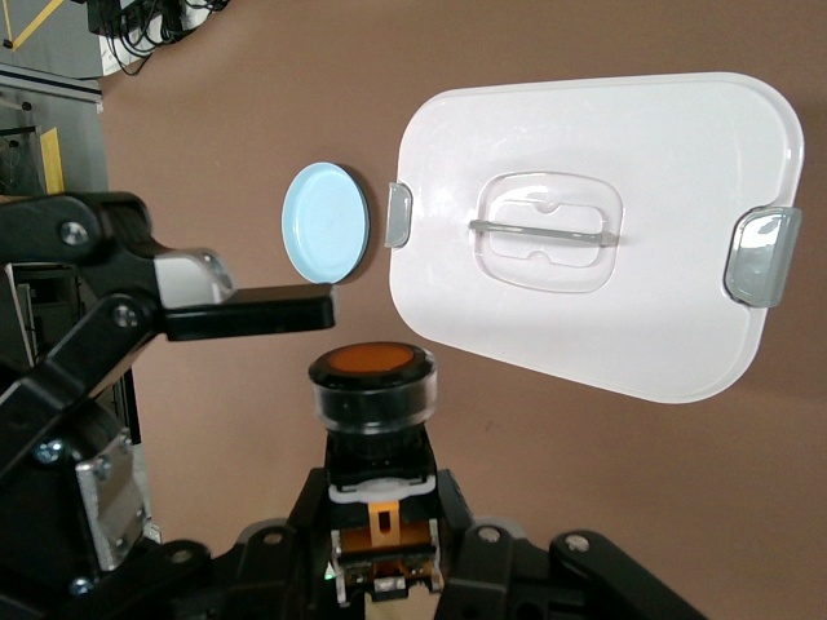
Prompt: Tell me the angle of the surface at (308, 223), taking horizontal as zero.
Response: 1°.

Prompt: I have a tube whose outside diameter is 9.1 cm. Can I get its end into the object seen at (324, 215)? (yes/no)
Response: Yes.

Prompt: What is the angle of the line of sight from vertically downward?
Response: 38°.

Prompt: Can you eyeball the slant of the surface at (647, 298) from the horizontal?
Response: 1°.

